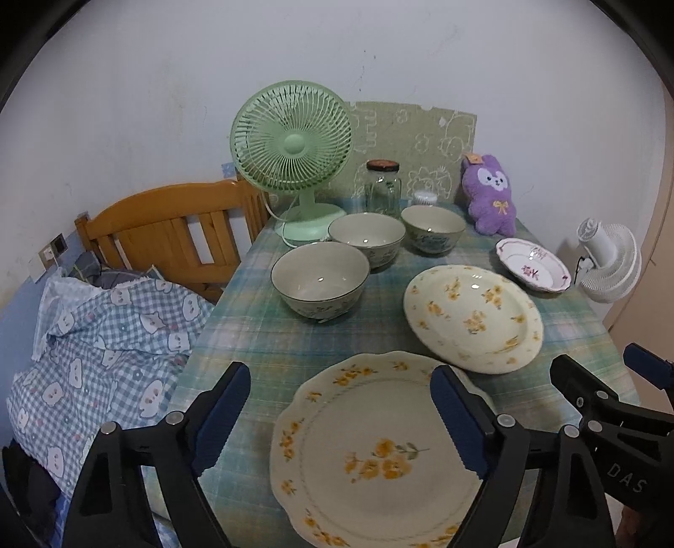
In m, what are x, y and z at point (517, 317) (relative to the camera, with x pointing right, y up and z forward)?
(0.255, -0.033, 0.307)

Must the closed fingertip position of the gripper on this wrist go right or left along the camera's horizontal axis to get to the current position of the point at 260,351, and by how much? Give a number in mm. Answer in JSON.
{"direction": "left", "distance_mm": 102}

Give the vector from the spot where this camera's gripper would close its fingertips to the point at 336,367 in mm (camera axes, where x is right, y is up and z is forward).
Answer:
(-3, -40, 125)

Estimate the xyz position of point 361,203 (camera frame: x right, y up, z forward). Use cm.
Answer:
(5.7, 23.9, 65.6)

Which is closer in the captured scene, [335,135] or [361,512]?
[361,512]

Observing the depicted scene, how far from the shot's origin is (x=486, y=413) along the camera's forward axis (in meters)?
0.071

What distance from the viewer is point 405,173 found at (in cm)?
61.0

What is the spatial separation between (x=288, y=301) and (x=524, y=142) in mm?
743

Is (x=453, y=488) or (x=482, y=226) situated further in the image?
(x=482, y=226)

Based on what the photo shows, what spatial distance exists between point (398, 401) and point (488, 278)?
0.825 ft

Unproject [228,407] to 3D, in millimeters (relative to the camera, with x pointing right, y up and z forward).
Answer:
(-42, -43, 85)

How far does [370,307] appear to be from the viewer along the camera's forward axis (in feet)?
1.216

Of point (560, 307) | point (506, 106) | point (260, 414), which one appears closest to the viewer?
point (260, 414)

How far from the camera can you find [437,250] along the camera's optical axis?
0.437m

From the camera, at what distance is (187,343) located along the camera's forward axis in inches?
23.48

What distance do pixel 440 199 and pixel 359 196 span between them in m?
0.227

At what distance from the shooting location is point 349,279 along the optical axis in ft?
1.161

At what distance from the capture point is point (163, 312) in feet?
2.292

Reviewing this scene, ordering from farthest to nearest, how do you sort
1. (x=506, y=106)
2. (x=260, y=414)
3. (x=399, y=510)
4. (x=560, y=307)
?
(x=506, y=106) > (x=560, y=307) > (x=260, y=414) > (x=399, y=510)

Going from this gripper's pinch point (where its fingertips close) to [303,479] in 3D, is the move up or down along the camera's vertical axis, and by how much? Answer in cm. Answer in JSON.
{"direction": "down", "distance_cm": 12.8}

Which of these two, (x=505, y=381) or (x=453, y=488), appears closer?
(x=453, y=488)

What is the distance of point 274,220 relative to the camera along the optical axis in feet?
2.017

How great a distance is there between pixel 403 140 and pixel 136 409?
34.88 inches

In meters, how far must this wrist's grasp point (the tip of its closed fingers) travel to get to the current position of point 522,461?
0.099

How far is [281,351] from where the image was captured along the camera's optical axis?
1.041ft

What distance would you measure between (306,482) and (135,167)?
955 millimetres

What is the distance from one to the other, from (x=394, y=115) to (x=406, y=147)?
91mm
